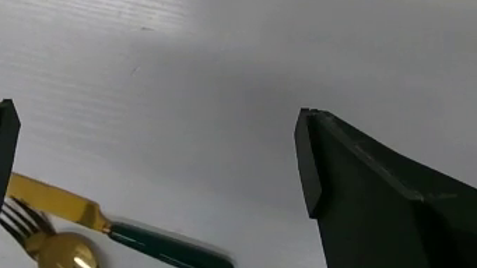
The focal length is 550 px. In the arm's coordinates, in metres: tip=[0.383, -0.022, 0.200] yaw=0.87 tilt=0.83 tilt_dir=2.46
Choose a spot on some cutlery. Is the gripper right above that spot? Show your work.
Cutlery: at (67, 265)
Going straight down, the gripper lands at: (174, 70)
Offset right in the image ~ -0.067 m
Offset up in the image ~ -0.125 m
Image right, in the arm's axes = (cos(yaw), sin(yaw)) = (cos(0.87), sin(0.87)) = (0.645, 0.764)
Image up, in the arm's axes = (-sin(yaw), cos(yaw)) = (-0.764, 0.645)
Move = offset right * image right + offset up * image up = -0.067 * (0.645, 0.764) + (-0.125) * (-0.764, 0.645) = (0.052, -0.132) m
Target = tip + move = (0.383, -0.022) + (0.052, -0.132) = (0.435, -0.154) m
Length of the move = sqrt(0.052**2 + (-0.132)**2) = 0.142 m
Lined up (within 0.02 m)? 0.142 >= 0.02, so no
